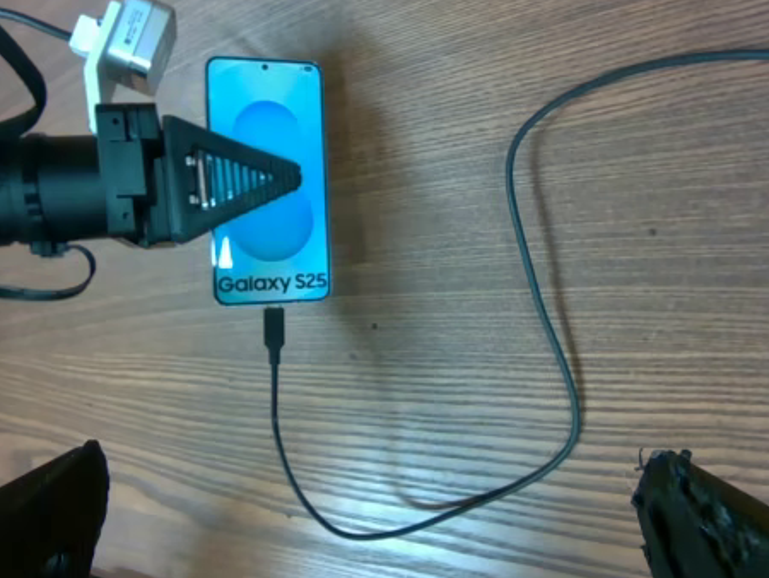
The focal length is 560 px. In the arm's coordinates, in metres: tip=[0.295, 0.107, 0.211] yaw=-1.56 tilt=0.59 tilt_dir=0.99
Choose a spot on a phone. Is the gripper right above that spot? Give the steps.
Phone: pixel (264, 93)
Going straight down, the gripper lands at: (584, 298)
Gap right in the picture ~ -0.177 m
Gap up in the picture ~ 0.113 m
Picture right, in the arm's axes = (cos(yaw), sin(yaw)) = (cos(-1.56), sin(-1.56)) = (0.011, -1.000)
Picture up, in the arm's axes = (-sin(yaw), cos(yaw)) = (1.000, 0.011)
Move = gap right * picture right + gap up * picture up = -0.177 * (0.011, -1.000) + 0.113 * (1.000, 0.011) = (0.111, 0.178) m
Target = tip + move = (0.295, 0.107) + (0.111, 0.178) = (0.406, 0.285) m
Length of the move = sqrt(0.111**2 + 0.178**2) = 0.210 m
Lined up (within 0.02 m)? 0.210 >= 0.02, so no
